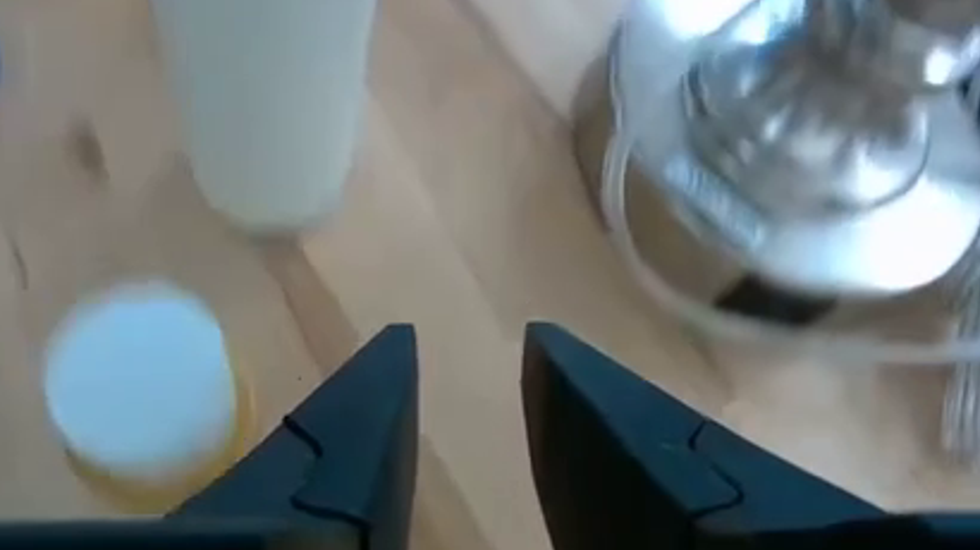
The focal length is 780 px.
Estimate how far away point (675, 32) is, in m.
0.244
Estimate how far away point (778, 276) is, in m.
0.216
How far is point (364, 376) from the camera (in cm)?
8.6
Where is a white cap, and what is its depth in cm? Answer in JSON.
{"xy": [137, 359], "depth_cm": 11.5}
